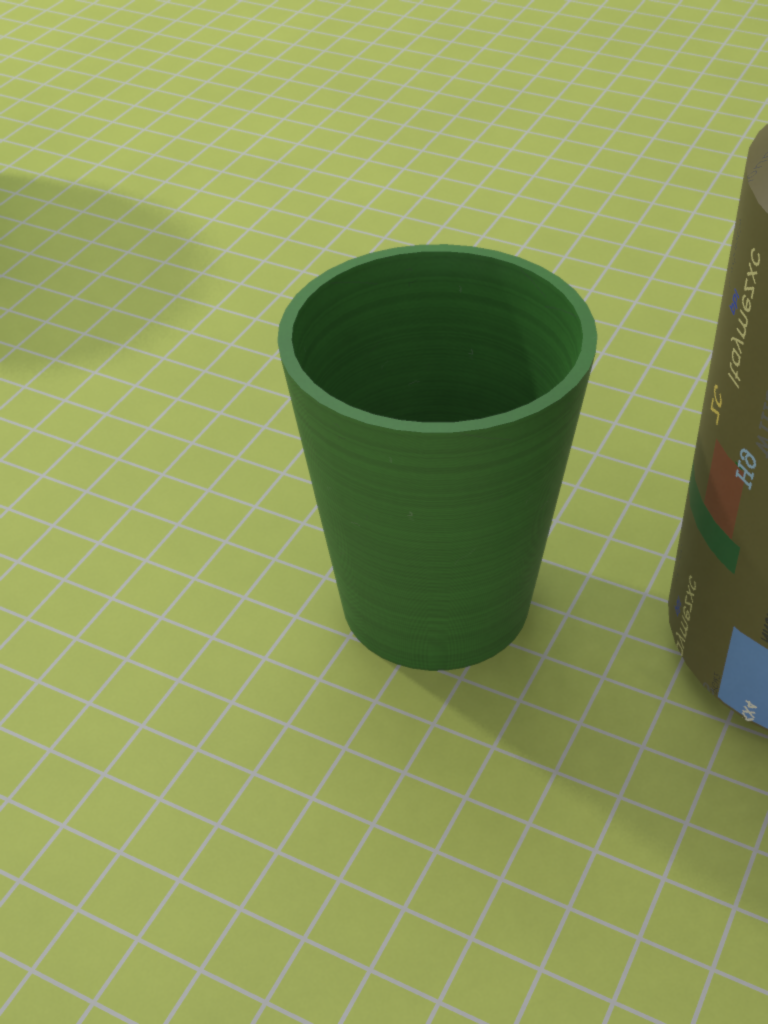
How much farther from the camera is the spot at pixel (78, 513) than the spot at pixel (423, 439)? Answer in m. -> 0.11 m
Guess how far the cup at pixel (445, 489) is from the lens. Answer in m. -> 0.27 m
In this image, which is closer: the spot at pixel (542, 529) or the spot at pixel (614, 312)? -> the spot at pixel (542, 529)
How far from the camera would you say the spot at pixel (662, 602) is? Answer in m. -> 0.34 m
The spot at pixel (17, 448) — depth? Answer in m. -> 0.39 m
what depth is the spot at pixel (657, 242) at
Answer in m. -> 0.46 m
The spot at pixel (78, 513) is how far from the cup at pixel (445, 489)? Answer in m. -> 0.13 m
